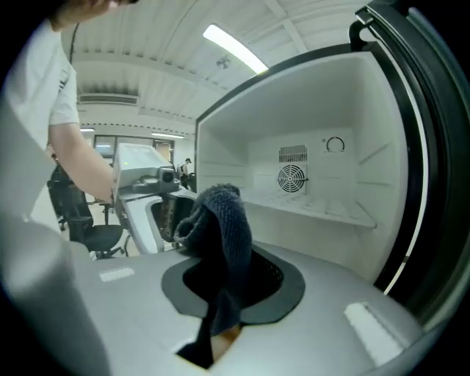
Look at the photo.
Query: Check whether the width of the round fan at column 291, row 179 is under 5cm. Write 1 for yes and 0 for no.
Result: 0
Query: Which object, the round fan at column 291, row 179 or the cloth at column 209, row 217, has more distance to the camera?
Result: That's the round fan.
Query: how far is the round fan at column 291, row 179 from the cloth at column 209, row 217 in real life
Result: About 29.0cm apart.
